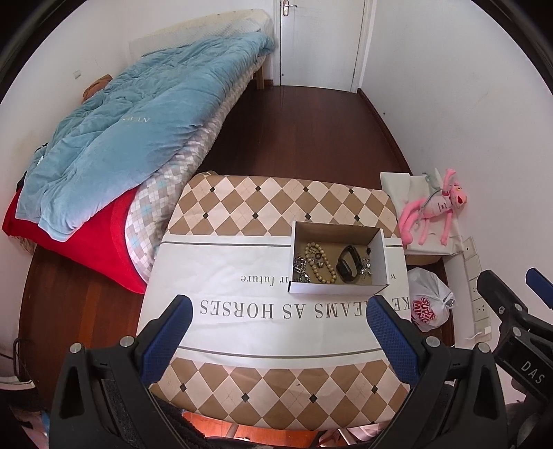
is the camera less than 300 millimetres away from the point at (223, 244)
A. Yes B. No
Answer: B
Find the depth of the point at (389, 115).
A. 651 millimetres B. 1318 millimetres C. 322 millimetres
Answer: B
Camera-wise, the point at (144, 204) or the point at (158, 290), which is closer?
A. the point at (144, 204) B. the point at (158, 290)
Answer: B
Please report the distance between the lens and the point at (455, 292).
A. 1235 millimetres B. 679 millimetres
Answer: B
Does the camera see the point at (355, 318) from a shorter distance than the point at (409, 194)?
A. Yes B. No
Answer: A
Find the distance between the point at (144, 204) and the point at (389, 115).
A. 1724 millimetres B. 990 millimetres C. 3004 millimetres D. 568 millimetres
Answer: A
For the log: distance between the point at (355, 318) and the point at (158, 290)?
A. 47 millimetres B. 199 millimetres C. 97 millimetres D. 409 millimetres
Answer: D
